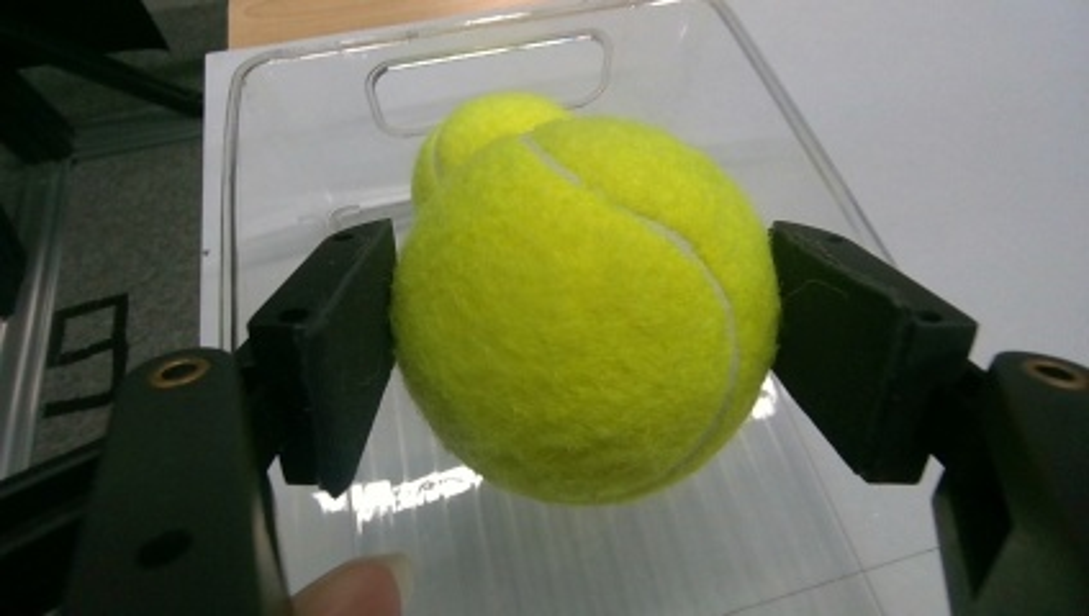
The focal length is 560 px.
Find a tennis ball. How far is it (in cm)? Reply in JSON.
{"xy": [584, 309], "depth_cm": 8.0}
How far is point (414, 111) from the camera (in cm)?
23.4
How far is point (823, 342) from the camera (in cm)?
9.1
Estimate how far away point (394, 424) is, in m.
0.19
